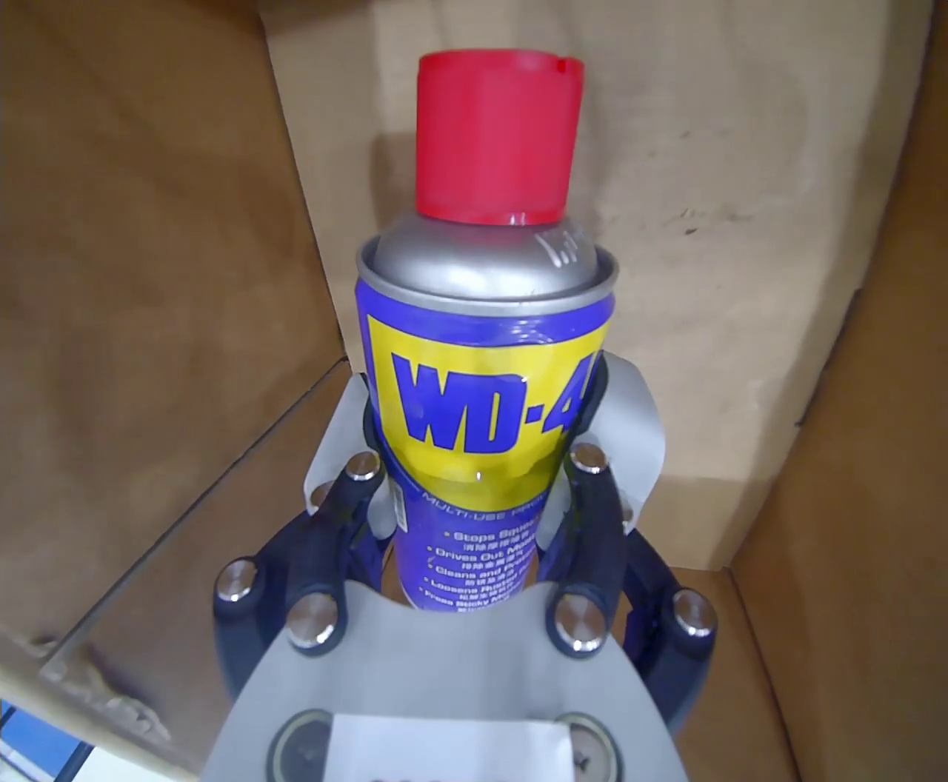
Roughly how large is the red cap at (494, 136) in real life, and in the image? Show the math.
True size ≈ 3.2 cm
Endpoints: (417, 135), (575, 138)
Size in the image = √((575 - 417)² + (138 - 135)²) = 158 px
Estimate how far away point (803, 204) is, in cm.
11.0
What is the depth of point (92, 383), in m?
0.076
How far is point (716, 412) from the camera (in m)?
0.157
